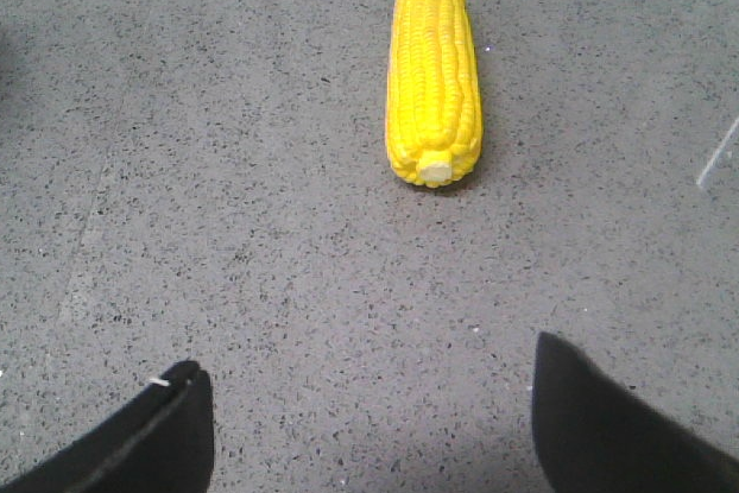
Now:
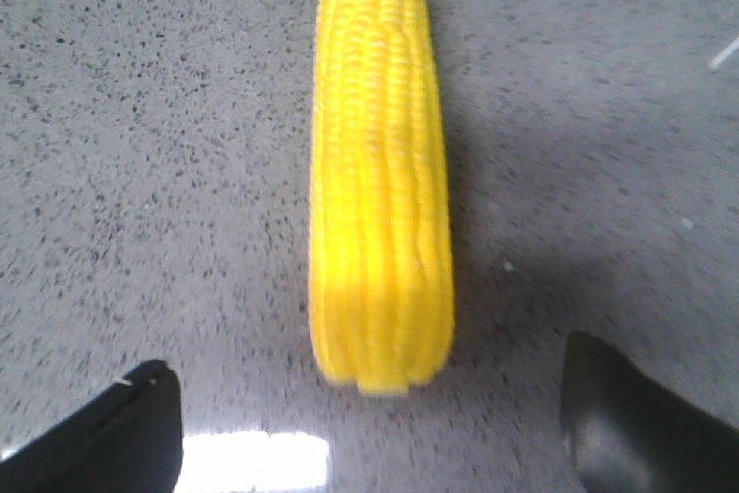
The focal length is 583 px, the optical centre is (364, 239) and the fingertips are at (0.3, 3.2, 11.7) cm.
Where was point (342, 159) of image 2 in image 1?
[411, 43]
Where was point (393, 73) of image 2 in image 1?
[443, 6]
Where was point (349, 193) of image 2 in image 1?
[415, 56]
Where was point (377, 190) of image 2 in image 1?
[433, 51]
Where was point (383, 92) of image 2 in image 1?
[436, 12]
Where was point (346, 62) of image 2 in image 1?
[414, 5]
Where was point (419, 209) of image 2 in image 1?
[459, 64]
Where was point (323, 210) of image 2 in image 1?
[398, 70]
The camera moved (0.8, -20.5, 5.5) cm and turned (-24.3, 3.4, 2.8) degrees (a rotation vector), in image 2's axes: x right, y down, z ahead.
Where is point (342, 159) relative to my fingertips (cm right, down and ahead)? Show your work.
Match in image 1: (411, 43)
Lens distortion: small
Corrected for the turn = (411, 43) rotated by (24.3, -3.4, -2.8) degrees = (365, -303)
Disparity in y = -303 - 159 = -462 px
Pixels from centre = -303 - 239 = -542 px
Depth = (focal length * move down - pixels from centre * move ahead) / disparity = (583 * (-20.5) - (-542) * 5.5) / (-462) = (-11951.5 - (-2981)) / (-462) = -8970.5 / (-462) = 19.4 cm
Right of the camera = (x - centre x) * depth / focal length = (342 - 364) * 19.4 / 583 = -0.7 cm
Down from the camera = (y - centre y) * depth / focal length = (159 - 239) * 19.4 / 583 = -2.7 cm
From the fingertips = (right, down, depth) - fingertips = (-0.7, -2.7, 19.4) - (0.3, 3.2, 11.7) = (-1.0, -5.9, 7.7) cm
Between the fingers? no
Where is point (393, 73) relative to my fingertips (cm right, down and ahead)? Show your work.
Match in image 1: (443, 6)
Lens distortion: small
Corrected for the turn = (443, 6) rotated by (24.3, -3.4, -2.8) degrees = (405, -368)
Disparity in y = -368 - 73 = -441 px
Pixels from centre = -368 - 239 = -607 px
Depth = (focal length * move down - pixels from centre * move ahead) / disparity = (583 * (-20.5) - (-607) * 5.5) / (-441) = (-11951.5 - (-3338.5)) / (-441) = -8613 / (-441) = 19.5 cm
Right of the camera = (x - centre x) * depth / focal length = (393 - 364) * 19.5 / 583 = 1.0 cm
Down from the camera = (y - centre y) * depth / focal length = (73 - 239) * 19.5 / 583 = -5.6 cm
From the fingertips = (right, down, depth) - fingertips = (1.0, -5.6, 19.5) - (0.3, 3.2, 11.7) = (0.7, -8.8, 7.8) cm
Between the fingers? no
